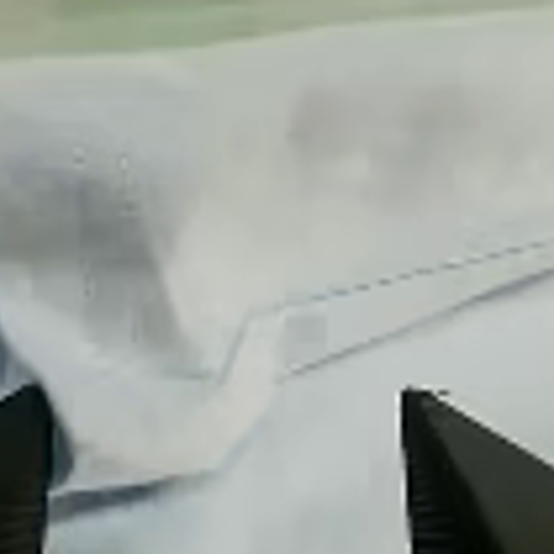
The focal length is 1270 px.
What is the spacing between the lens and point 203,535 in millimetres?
235

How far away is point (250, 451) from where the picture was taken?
0.785 ft

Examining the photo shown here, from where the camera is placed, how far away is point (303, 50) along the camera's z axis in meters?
0.223

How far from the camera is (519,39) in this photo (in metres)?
0.260

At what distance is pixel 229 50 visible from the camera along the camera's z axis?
0.213m

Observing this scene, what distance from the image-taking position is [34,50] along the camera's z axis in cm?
19.2

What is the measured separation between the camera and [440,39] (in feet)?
0.805

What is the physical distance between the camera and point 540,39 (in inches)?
10.41

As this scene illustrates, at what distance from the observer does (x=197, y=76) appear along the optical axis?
0.209 meters
